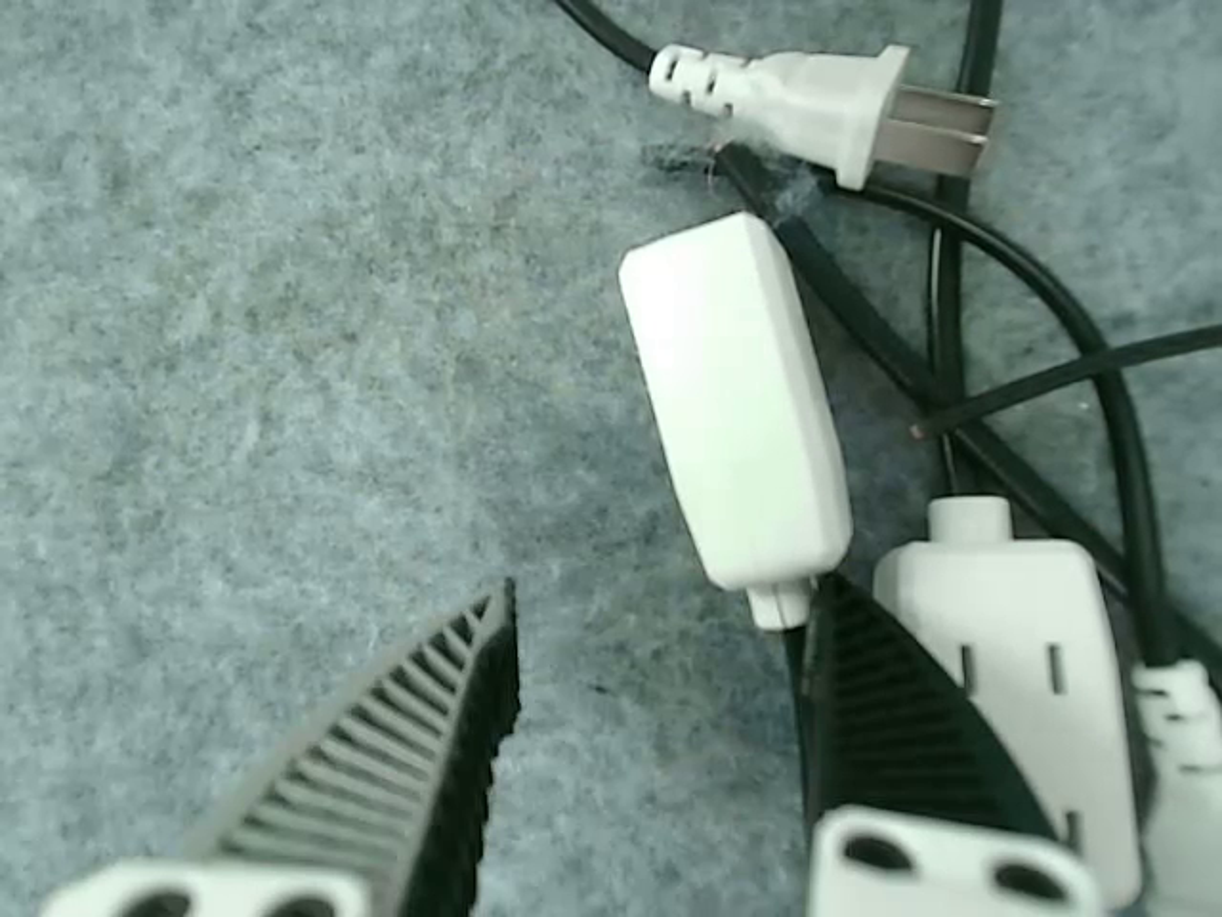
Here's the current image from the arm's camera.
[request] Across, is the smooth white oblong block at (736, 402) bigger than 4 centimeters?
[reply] no
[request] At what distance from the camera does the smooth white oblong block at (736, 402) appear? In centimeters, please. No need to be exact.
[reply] That's 12 centimeters.
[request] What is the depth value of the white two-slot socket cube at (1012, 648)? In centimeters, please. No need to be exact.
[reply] I'd estimate 12 centimeters.
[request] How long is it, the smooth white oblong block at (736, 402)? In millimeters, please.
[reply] Roughly 59 millimeters at its longest.
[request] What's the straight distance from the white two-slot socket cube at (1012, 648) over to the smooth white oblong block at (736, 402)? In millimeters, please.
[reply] They're about 52 millimeters apart.
